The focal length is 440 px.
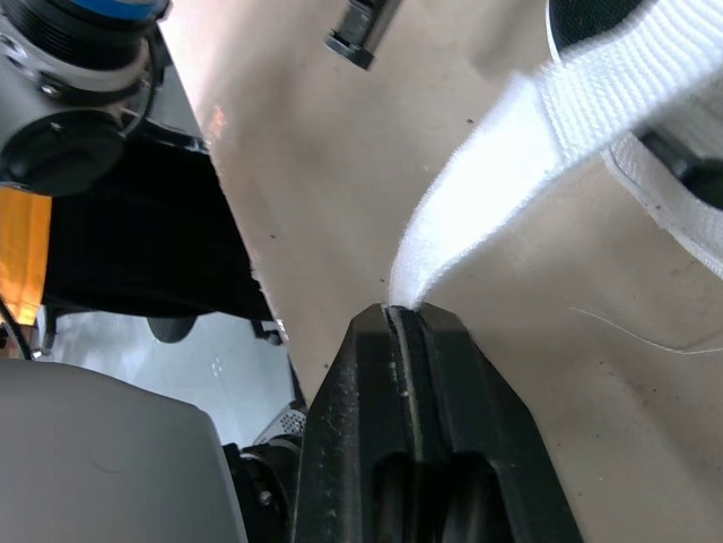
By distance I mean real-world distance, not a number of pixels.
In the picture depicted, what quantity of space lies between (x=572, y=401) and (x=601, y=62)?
0.264 feet

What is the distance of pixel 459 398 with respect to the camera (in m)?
0.062

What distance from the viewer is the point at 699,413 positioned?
9.5 centimetres

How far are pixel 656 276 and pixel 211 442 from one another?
0.212m

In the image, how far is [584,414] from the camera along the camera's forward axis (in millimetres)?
110

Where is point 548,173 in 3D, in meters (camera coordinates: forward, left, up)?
(0.079, -0.033, 0.018)

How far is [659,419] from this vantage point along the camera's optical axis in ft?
0.326

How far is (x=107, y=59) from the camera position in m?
0.195

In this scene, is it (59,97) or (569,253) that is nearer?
(569,253)

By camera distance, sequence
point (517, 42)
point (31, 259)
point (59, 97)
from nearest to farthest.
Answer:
point (517, 42) < point (59, 97) < point (31, 259)

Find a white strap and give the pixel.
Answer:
(475, 215)

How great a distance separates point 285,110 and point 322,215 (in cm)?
6.9

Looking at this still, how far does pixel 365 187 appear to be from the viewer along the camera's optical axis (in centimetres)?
17.7

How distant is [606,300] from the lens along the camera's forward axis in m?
0.110

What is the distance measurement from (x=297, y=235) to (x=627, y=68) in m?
0.156

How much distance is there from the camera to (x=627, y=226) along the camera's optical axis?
0.109 m

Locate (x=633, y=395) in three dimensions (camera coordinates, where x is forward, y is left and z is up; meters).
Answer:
(0.104, -0.063, -0.028)

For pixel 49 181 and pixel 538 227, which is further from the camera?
pixel 49 181
